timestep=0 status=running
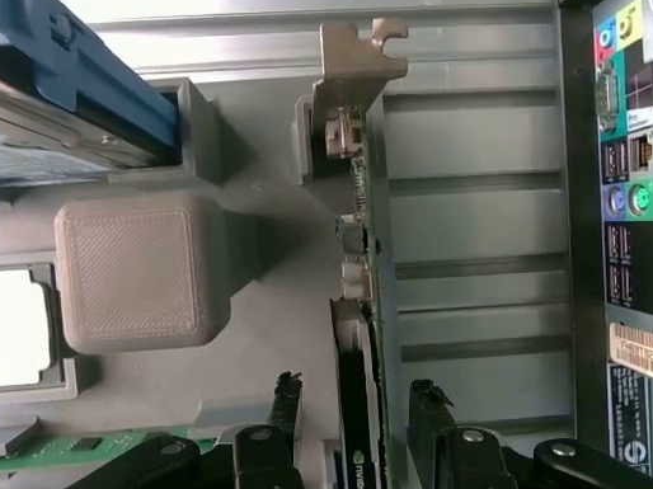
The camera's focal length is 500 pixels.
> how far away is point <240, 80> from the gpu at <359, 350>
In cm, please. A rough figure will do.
14
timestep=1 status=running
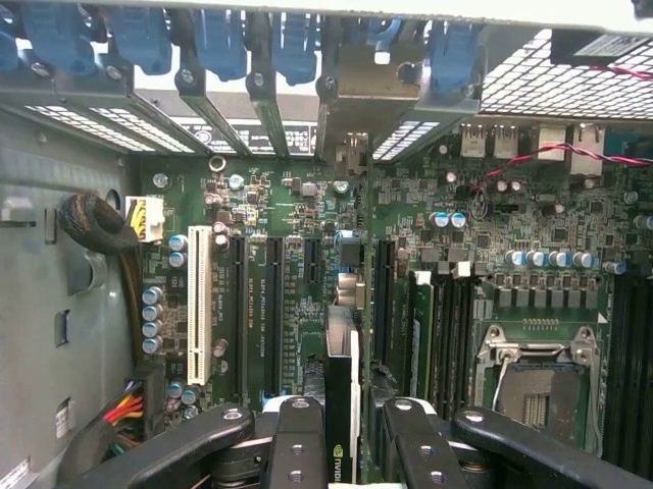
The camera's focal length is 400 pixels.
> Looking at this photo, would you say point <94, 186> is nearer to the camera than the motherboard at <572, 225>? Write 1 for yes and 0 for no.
1
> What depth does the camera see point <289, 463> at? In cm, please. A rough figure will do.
8
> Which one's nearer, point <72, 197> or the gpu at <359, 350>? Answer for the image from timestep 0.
gpu at <359, 350>
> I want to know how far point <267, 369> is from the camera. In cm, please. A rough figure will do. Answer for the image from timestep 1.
23
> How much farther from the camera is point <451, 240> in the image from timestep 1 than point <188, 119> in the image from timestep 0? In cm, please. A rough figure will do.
4
